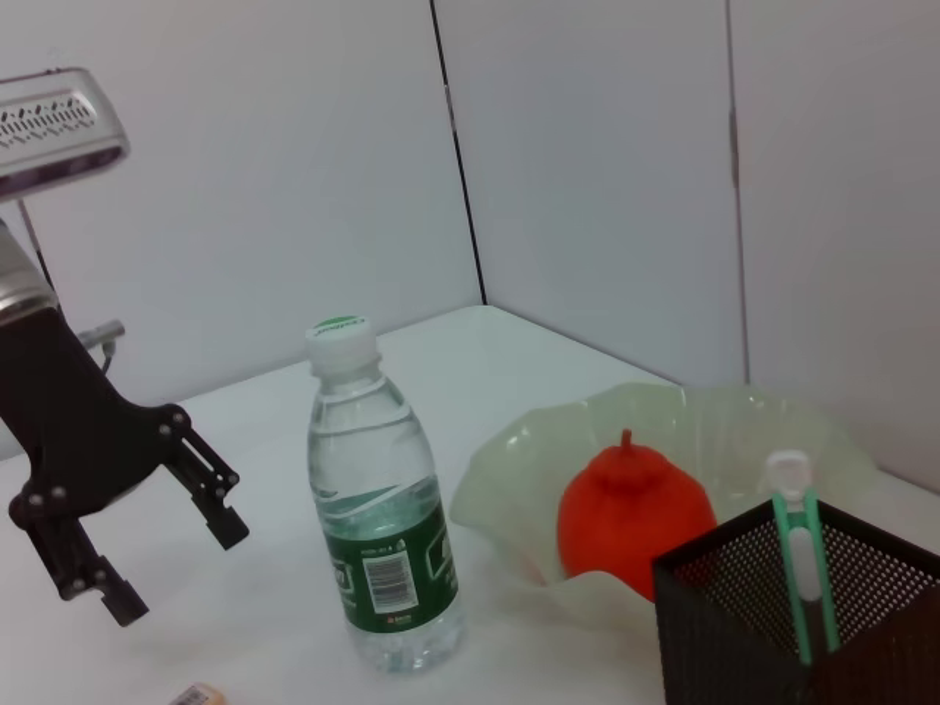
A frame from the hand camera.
- what is distance of the bottle at 373,481 to the camera
I need it in centimeters. Round it.
- 41 cm
- Could you tell me how far apart the orange-red fruit at 632,507 and the pen holder at 729,652 really are (centimeters)? Round it.
- 17 cm
- Estimate the bottle at 373,481's real width, not how big it looks in the image. I need it in centimeters. Round it.
- 6 cm
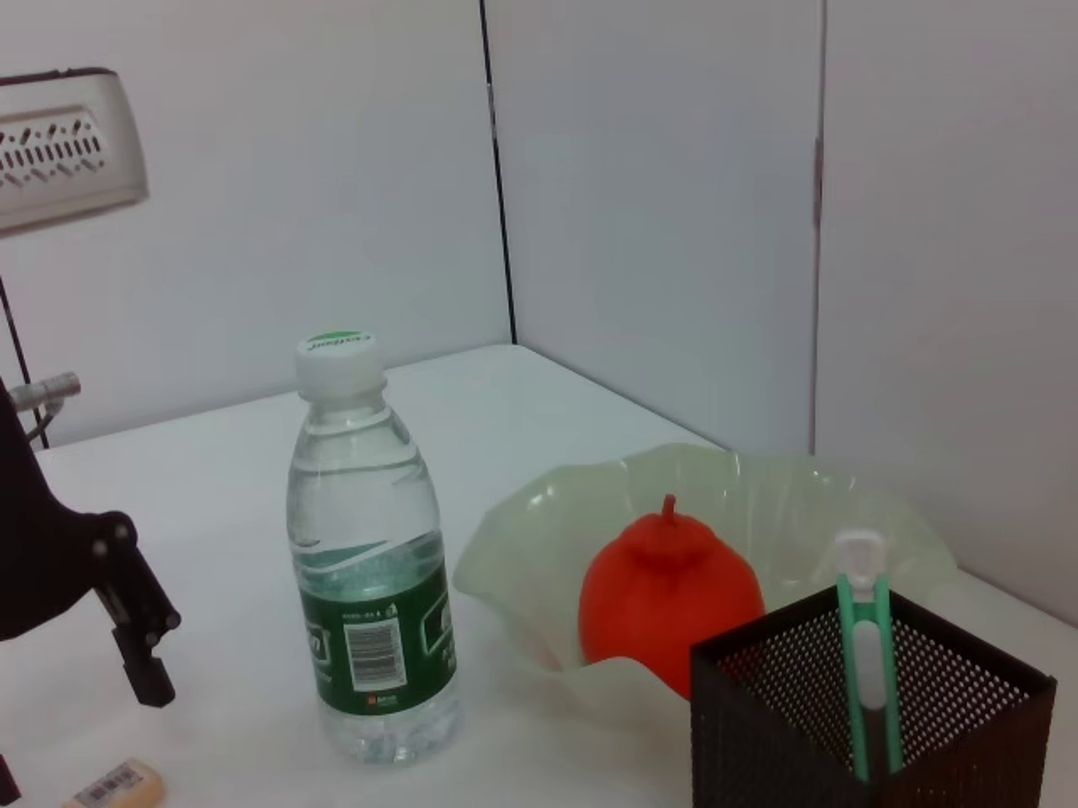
- what is distance of the bottle at 364,537 to the camera
I need it in centimeters. Round it.
- 39 cm
- Could you tell me how far apart the pen holder at 772,744 and the bottle at 364,537 really are (centimeters)? Round it.
- 18 cm
